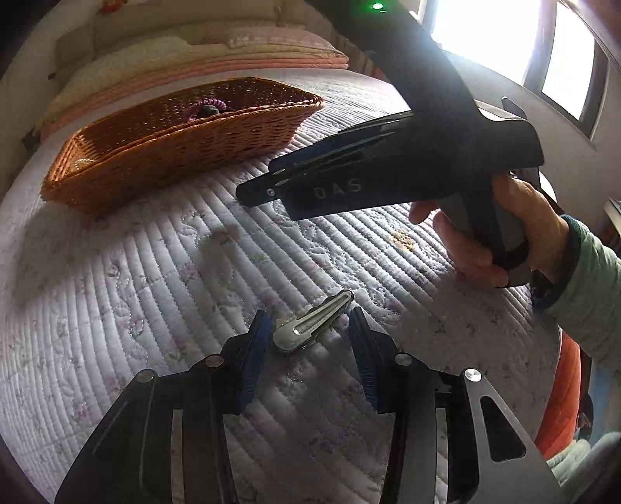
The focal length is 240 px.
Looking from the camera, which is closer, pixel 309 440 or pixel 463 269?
pixel 309 440

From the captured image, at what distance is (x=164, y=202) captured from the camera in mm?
176

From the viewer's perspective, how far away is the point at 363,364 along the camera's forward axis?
0.092 m

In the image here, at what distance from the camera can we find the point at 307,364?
0.114m

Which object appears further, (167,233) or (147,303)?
(167,233)

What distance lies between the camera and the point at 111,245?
0.140m

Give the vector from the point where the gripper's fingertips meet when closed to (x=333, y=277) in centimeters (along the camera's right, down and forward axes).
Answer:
(1.4, -2.2, 1.9)

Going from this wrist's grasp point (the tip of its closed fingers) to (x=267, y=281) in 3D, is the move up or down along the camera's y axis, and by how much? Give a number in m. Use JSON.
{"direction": "up", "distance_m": 0.020}

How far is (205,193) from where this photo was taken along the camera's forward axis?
18.8cm

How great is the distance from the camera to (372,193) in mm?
87

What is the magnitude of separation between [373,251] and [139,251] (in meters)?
0.171

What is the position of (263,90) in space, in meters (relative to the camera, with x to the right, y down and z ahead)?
(-0.066, -0.232, 0.270)

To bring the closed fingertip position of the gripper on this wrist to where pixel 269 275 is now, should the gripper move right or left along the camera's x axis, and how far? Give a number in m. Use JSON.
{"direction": "left", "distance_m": 0.025}

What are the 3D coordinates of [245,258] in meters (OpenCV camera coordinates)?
(-0.042, 0.001, 0.151)

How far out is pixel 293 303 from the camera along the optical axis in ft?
0.443

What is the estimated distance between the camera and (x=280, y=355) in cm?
11.5

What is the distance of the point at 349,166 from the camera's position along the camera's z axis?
0.082m

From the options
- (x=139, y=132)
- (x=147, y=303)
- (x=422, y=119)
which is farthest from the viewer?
(x=139, y=132)

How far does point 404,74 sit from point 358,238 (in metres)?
0.123

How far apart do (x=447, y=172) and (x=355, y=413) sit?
0.115 m

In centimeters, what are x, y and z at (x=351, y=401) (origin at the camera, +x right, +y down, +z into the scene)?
(2.0, 7.2, 10.3)

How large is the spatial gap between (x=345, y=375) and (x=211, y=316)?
0.079m

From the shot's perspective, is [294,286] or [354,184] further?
[294,286]

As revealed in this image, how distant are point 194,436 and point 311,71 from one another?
4.264 ft

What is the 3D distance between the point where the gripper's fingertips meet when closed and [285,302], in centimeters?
1.7

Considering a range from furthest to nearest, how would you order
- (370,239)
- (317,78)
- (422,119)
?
(317,78)
(370,239)
(422,119)

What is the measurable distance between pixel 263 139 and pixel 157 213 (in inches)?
4.90
